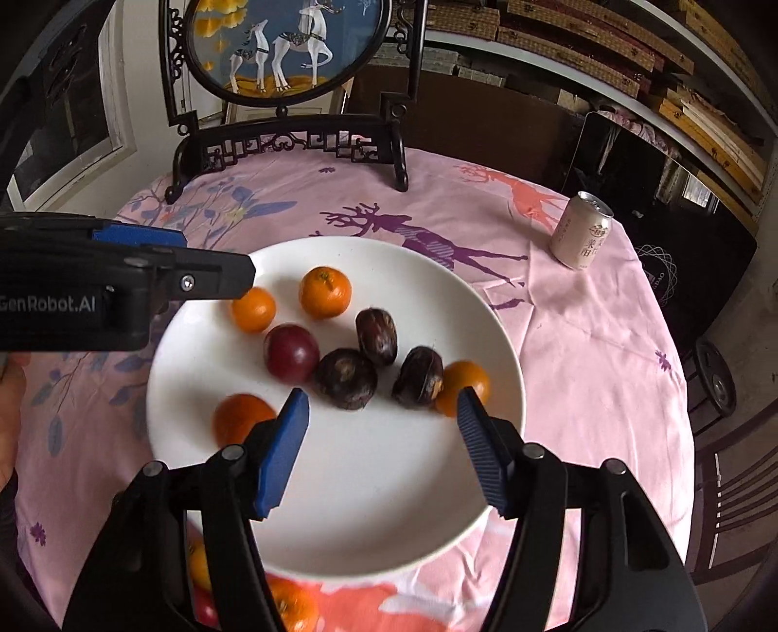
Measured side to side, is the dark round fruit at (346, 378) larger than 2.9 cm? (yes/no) Yes
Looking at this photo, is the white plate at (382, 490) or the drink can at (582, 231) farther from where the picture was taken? The drink can
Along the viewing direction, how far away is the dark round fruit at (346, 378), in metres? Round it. 0.18 m
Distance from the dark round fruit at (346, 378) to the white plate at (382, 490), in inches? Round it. 3 in
